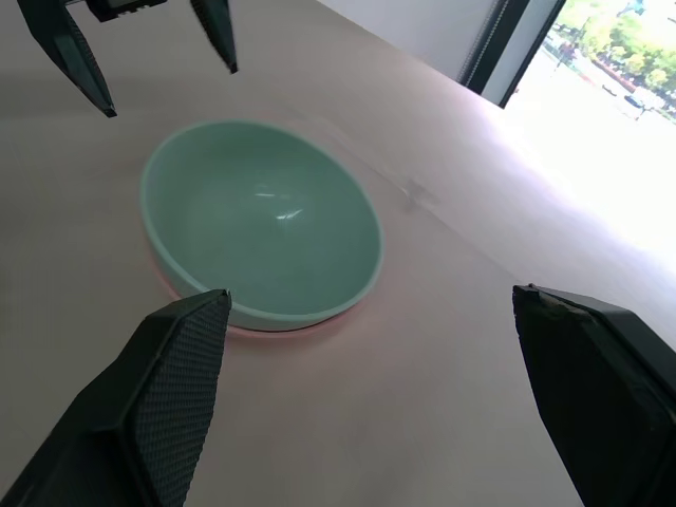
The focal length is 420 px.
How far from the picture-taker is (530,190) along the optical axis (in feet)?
1.582

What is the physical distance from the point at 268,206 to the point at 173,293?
96mm

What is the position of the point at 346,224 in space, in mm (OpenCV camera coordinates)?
(10, -20, 285)

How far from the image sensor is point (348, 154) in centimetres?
41.9

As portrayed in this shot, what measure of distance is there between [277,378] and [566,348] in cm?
17.2

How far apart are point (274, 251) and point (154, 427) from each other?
22.3 centimetres

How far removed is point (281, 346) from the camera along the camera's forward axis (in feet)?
0.775

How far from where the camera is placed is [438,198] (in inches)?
16.23

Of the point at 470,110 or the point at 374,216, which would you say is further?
the point at 470,110

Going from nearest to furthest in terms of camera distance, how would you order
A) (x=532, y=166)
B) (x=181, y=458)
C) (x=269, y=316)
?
(x=181, y=458) → (x=269, y=316) → (x=532, y=166)

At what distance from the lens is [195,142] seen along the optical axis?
25.4 centimetres

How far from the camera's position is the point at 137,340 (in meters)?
0.071

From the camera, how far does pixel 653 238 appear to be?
0.488 m

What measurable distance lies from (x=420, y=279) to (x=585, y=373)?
0.248 meters

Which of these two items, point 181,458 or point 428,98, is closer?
point 181,458

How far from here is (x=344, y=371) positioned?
0.240 metres

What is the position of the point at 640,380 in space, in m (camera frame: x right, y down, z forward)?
(0.046, 0.019, 0.061)

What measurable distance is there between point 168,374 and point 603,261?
465 millimetres

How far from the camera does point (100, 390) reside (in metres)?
0.061

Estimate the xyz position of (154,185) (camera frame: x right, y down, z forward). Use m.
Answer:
(-0.097, -0.037, 0.227)

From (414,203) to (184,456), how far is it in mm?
348

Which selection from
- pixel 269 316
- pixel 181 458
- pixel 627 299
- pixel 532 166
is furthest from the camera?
pixel 532 166

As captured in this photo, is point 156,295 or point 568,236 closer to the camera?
point 156,295
